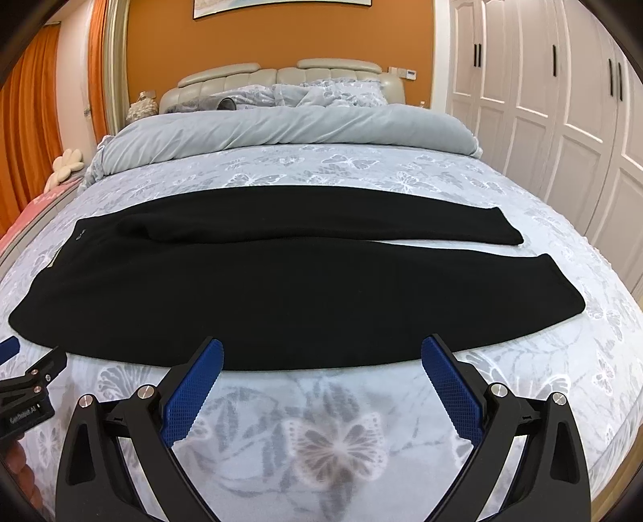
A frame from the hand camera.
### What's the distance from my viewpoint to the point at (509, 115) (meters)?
1.053

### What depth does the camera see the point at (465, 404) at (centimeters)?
6.8

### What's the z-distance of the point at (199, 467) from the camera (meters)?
0.114

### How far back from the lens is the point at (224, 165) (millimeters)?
626

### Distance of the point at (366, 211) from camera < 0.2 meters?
no

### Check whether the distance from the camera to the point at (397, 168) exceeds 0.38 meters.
yes

